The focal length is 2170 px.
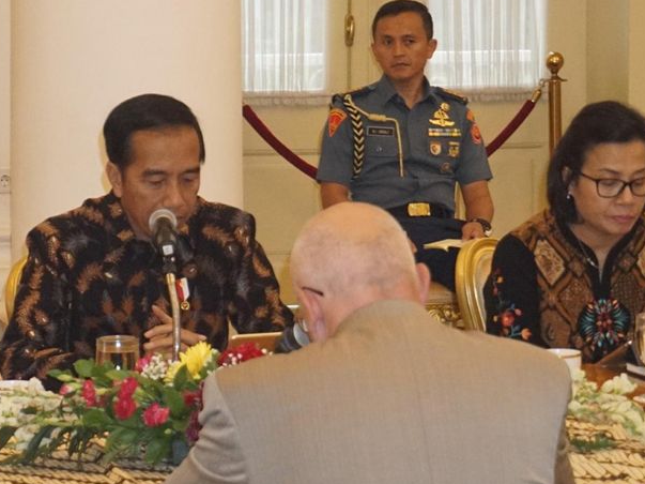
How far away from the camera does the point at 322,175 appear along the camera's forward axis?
865 centimetres

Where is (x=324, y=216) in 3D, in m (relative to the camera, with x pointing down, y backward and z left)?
(-0.03, -2.64, 0.00)

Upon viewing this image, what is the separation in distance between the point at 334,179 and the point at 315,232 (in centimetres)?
604

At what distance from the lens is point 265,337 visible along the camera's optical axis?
175 inches

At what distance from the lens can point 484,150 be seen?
887cm

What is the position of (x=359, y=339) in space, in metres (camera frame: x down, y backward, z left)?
(0.11, -2.44, -0.04)

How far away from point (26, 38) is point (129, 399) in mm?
2932

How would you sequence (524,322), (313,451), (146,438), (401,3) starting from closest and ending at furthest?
(313,451)
(146,438)
(524,322)
(401,3)

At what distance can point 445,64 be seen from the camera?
11.6m

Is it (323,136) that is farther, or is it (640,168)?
(323,136)

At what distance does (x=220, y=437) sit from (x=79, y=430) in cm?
99

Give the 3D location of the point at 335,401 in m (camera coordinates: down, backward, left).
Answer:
(0.17, -2.36, -0.01)

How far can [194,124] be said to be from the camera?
15.8ft

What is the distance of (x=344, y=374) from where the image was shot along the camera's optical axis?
7.81 feet

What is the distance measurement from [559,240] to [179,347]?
63.0 inches

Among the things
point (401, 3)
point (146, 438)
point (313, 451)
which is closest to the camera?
point (313, 451)

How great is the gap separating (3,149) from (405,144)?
2328 millimetres

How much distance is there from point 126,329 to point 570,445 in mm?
1603

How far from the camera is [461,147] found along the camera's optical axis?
8765mm

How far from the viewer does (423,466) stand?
2.36 m

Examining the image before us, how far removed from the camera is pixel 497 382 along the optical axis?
2442 millimetres

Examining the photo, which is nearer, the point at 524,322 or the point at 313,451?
the point at 313,451

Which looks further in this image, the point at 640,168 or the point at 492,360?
the point at 640,168
